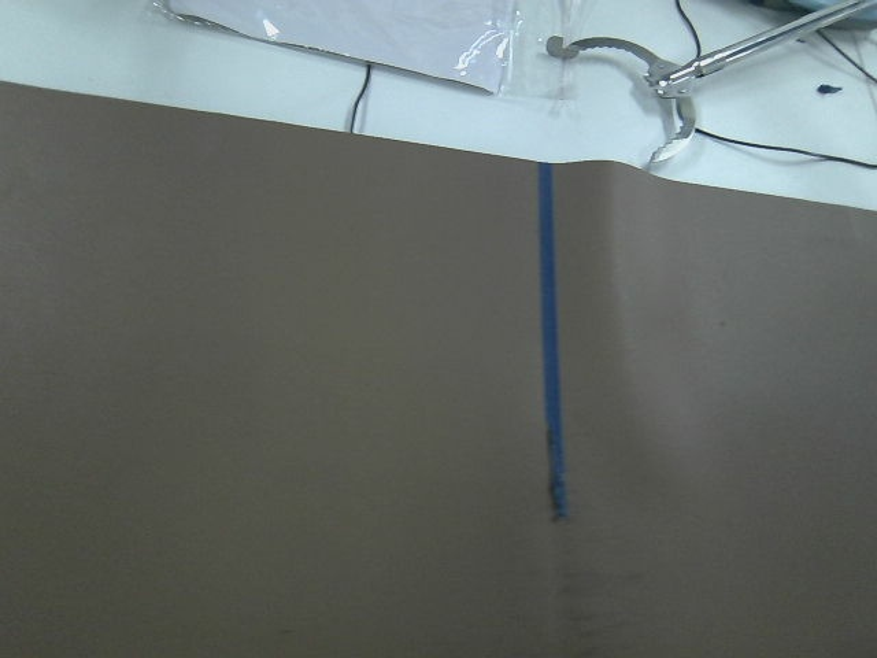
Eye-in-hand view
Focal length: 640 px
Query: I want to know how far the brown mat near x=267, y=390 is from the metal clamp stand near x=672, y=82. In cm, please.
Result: distance from the brown mat near x=267, y=390 to the metal clamp stand near x=672, y=82 is roughly 51.0 cm
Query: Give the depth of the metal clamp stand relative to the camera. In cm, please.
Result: The camera sees the metal clamp stand at a depth of 63.6 cm.
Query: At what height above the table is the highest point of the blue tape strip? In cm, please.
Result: The top of the blue tape strip is 10.6 cm above the table.
